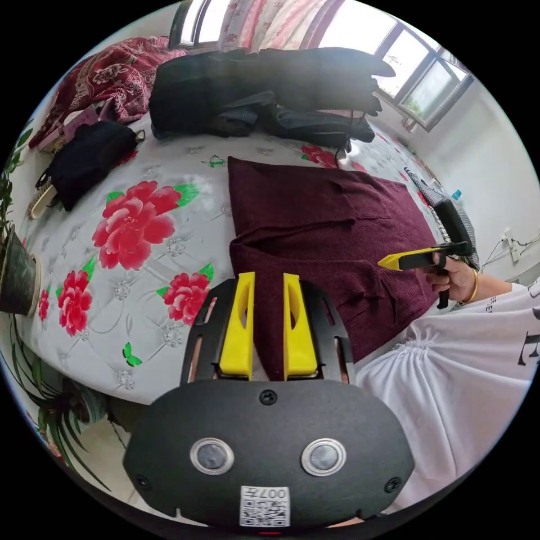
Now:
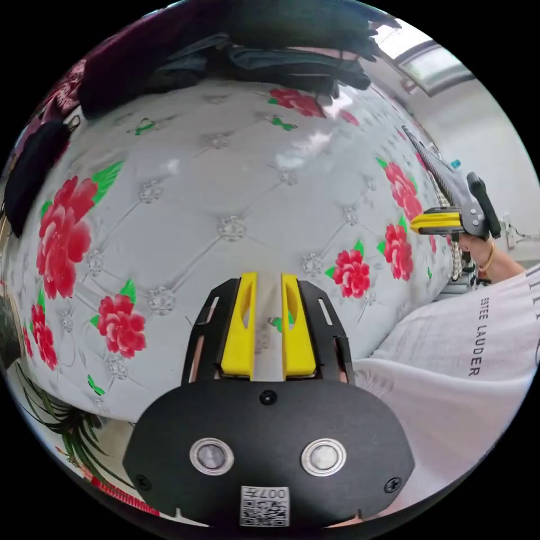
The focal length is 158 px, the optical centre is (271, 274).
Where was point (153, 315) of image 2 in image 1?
hidden
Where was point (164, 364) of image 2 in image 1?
hidden
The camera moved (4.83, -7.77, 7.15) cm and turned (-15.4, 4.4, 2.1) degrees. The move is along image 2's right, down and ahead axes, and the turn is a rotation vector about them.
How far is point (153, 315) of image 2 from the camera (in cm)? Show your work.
In image 1: hidden, so can't triangulate
Depth by eye ≈ 14.2 cm
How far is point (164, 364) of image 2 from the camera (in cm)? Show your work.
In image 1: hidden, so can't triangulate
Depth by eye ≈ 13.9 cm
